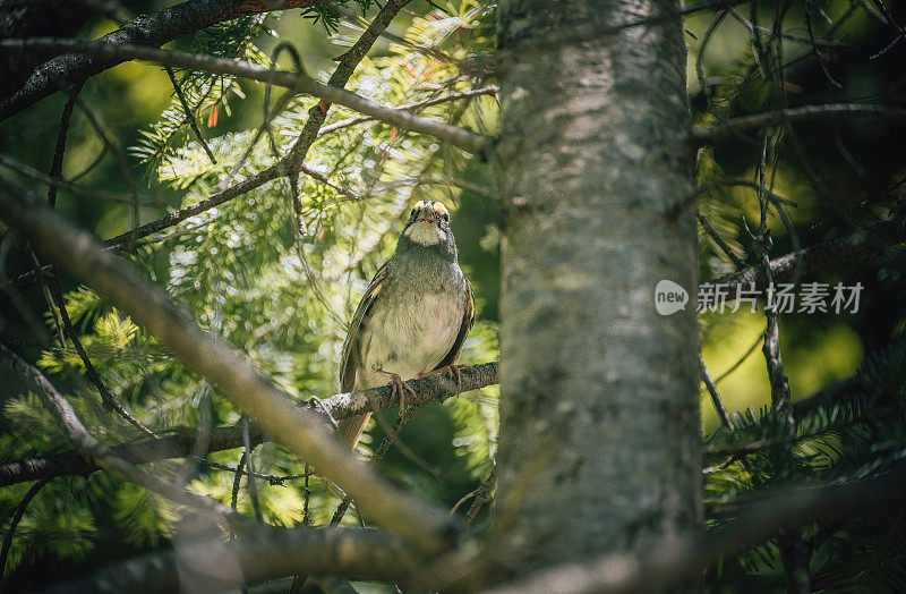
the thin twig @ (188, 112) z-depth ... 537 mm
